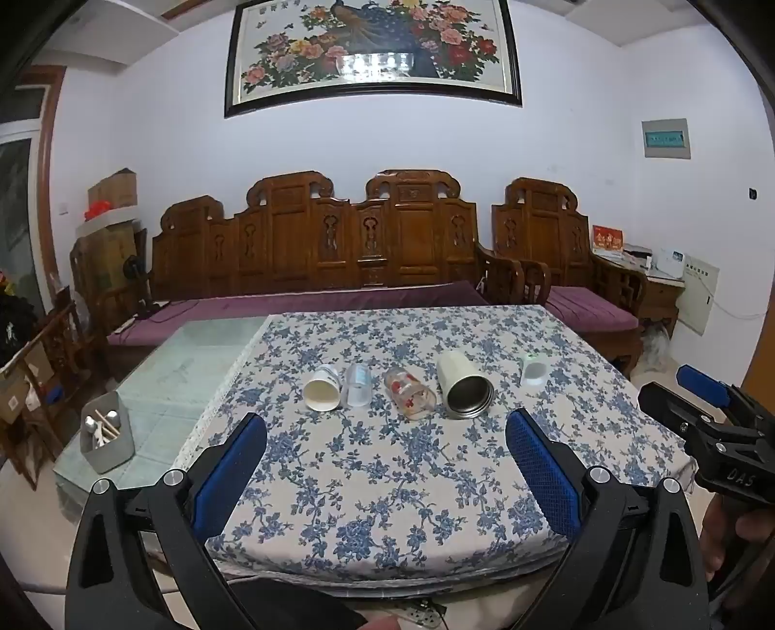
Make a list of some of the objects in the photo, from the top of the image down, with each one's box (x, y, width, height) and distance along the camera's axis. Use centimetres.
1. wooden sofa: [97, 170, 428, 208], 157.8 cm
2. wooden armchair: [492, 178, 154, 200], 154.8 cm
3. white paper cup: [437, 350, 57, 69], 51.4 cm
4. clear plastic cup: [341, 363, 31, 45], 54.8 cm
5. white paper cup: [303, 364, 38, 47], 53.7 cm
6. clear glass cup: [384, 366, 53, 54], 56.7 cm

